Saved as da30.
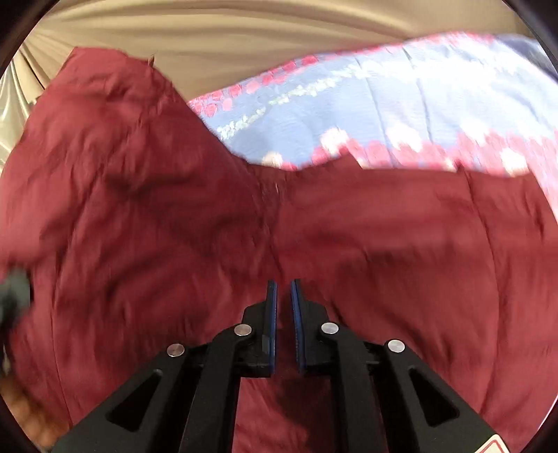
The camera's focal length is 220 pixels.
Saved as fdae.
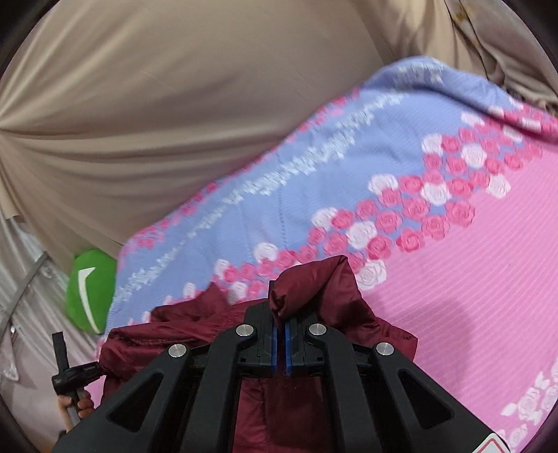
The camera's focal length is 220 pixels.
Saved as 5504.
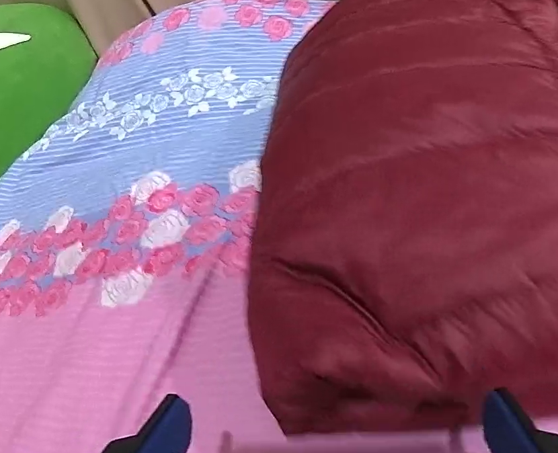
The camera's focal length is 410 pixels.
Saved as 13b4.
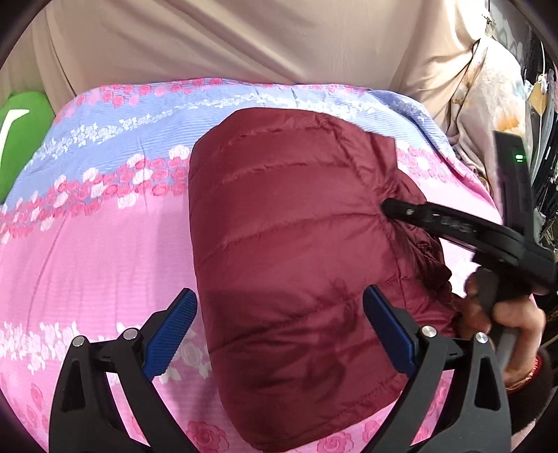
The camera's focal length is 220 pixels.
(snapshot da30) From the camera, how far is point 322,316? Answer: around 9.2 cm
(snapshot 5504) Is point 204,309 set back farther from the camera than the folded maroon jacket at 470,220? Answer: yes
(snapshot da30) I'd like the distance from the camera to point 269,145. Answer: around 32.6 cm
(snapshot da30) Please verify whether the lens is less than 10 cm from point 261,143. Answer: no
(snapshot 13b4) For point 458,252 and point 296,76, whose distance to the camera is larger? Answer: point 296,76
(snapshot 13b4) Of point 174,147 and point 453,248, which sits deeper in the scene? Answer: point 174,147
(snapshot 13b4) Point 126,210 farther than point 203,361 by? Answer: around 9.7 cm
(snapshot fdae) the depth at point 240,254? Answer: around 34.8 cm
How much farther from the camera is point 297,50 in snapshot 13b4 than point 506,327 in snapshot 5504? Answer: 29.5 cm
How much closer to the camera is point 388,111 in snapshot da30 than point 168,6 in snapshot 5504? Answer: 27.4 cm
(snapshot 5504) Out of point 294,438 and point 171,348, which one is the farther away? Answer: point 171,348
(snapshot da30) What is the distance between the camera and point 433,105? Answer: around 18.5 cm
